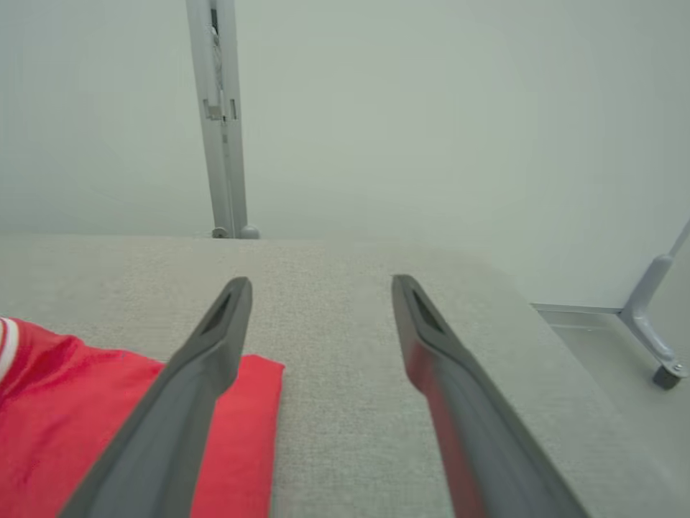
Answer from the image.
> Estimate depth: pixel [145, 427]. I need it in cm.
Close to 5.9 centimeters.
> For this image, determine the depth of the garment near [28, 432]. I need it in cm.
Looks like 18.9 centimeters.
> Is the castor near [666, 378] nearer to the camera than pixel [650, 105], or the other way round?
That would be pixel [650, 105].
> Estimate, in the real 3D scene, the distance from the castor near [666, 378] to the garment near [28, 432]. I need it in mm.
approx 1144 millimeters
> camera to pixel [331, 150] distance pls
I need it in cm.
I'd say 69.9 centimeters.
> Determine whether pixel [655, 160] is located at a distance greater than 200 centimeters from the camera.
Nope.
